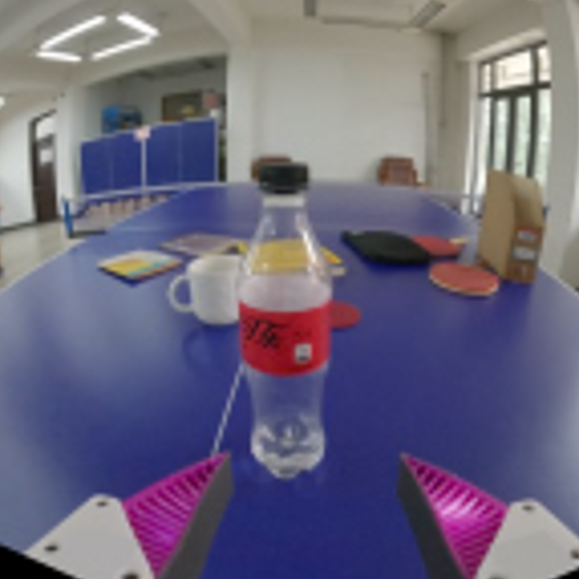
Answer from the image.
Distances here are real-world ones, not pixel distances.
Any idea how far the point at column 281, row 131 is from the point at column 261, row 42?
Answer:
185 cm.
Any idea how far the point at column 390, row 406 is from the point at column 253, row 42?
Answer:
676 cm.
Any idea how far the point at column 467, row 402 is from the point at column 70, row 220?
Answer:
144 cm.
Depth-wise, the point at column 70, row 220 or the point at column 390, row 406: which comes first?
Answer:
The point at column 390, row 406.
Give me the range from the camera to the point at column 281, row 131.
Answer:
588 cm.
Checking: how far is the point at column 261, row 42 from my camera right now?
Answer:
520 cm.
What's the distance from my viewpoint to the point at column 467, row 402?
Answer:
35 cm.
